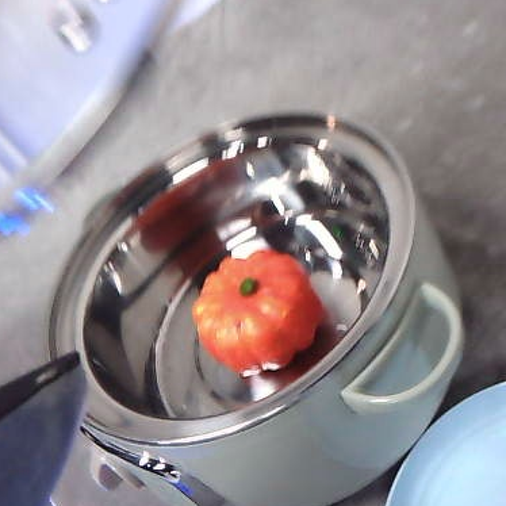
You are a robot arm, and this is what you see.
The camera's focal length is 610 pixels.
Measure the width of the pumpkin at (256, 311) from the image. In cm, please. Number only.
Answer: 7.8
